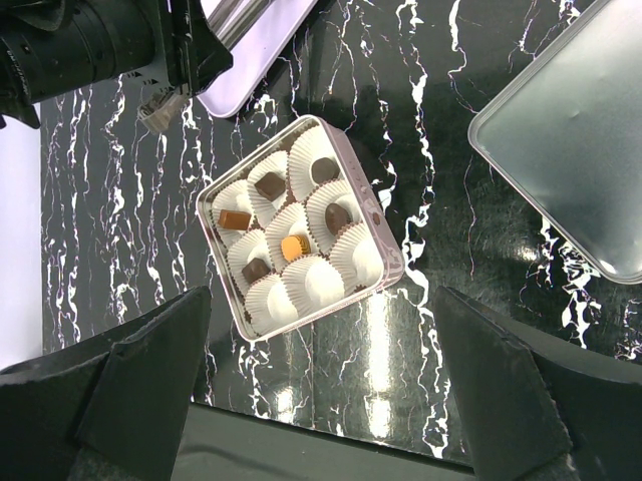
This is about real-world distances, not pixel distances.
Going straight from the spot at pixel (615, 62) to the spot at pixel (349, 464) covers forty-four centimetres.
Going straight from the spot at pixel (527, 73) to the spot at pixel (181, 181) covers forty-three centimetres.
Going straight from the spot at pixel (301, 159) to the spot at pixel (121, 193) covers thirty-five centimetres.
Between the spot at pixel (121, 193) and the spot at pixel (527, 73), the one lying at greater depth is the spot at pixel (121, 193).
